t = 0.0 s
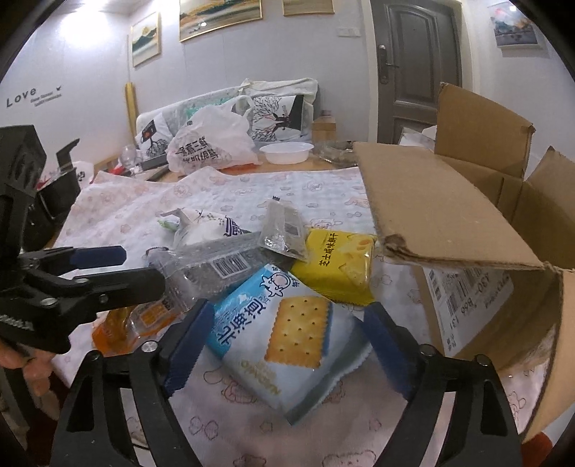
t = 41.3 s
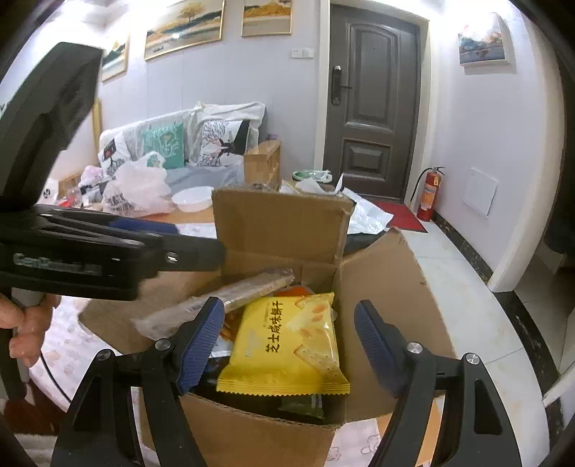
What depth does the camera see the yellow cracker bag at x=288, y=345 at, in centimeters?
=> 13.7 centimeters
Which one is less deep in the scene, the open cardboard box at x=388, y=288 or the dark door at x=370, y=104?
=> The open cardboard box
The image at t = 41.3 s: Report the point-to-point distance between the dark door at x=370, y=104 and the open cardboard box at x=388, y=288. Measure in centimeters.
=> 209.8 centimeters
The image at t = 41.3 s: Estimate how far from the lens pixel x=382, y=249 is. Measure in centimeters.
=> 17.0 centimeters
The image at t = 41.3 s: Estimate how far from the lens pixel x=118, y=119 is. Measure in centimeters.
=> 150.2 centimeters
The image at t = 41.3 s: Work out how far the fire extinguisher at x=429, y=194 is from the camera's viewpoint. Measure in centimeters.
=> 158.9 centimeters
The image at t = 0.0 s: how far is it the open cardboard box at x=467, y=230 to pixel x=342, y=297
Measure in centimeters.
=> 13.4 centimeters
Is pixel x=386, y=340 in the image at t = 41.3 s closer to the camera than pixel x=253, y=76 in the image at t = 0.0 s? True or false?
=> True
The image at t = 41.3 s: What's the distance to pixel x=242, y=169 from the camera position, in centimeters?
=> 139.3 centimeters
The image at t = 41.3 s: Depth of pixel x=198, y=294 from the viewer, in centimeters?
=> 20.2 centimeters
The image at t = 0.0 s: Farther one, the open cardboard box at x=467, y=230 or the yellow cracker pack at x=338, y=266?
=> The yellow cracker pack
